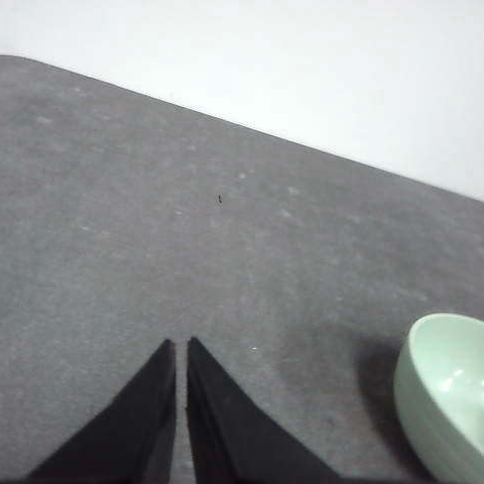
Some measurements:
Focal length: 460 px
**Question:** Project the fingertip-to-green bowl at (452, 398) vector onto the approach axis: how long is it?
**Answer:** Along where the gripper points, the separation between its tips and the green bowl at (452, 398) is 14.5 cm.

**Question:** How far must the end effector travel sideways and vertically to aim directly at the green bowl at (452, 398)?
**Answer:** The lateral and vertical move bringing the gripper in line with the green bowl at (452, 398) is 17.8 cm right and 13.3 cm down.

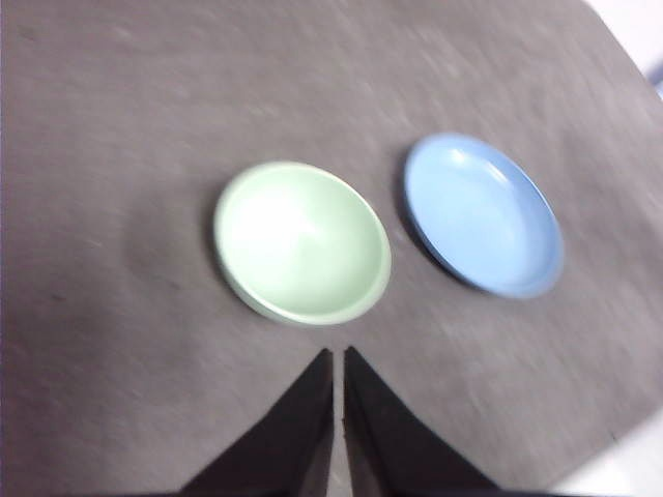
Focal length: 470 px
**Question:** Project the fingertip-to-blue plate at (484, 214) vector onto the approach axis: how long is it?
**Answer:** Along where the gripper points, the separation between its tips and the blue plate is 40.8 cm.

